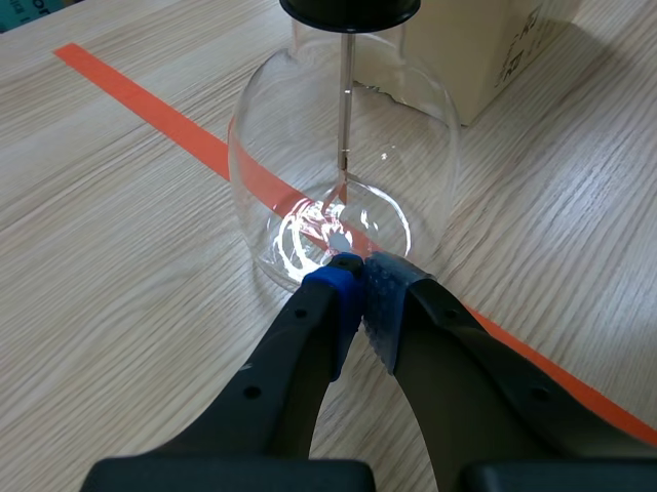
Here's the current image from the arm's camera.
distance camera the point at (268, 31)
Tell me briefly.
Answer:
323 mm, roughly.
Which has the larger distance to the camera, the thin rod located at (348, 114) or the point at (416, 157)? Answer in a sentence.
Answer:
My answer is the point at (416, 157).
Now determine: the point at (301, 379) or the point at (445, 137), which is farther from the camera? Tell me briefly.
Answer:
the point at (445, 137)
In this picture, how far from the camera is the point at (506, 252)? Answer in a sentence.
Answer:
I'd say 201 mm.
Which one is more in the foreground, the point at (485, 342) or the point at (141, 314)? Answer in a sentence.
Answer:
It looks like the point at (485, 342) is nearer.
What's the spatial distance between the point at (445, 137) and the thin rod located at (348, 114)? Tell me briefly.
Answer:
Straight line: 42 mm.
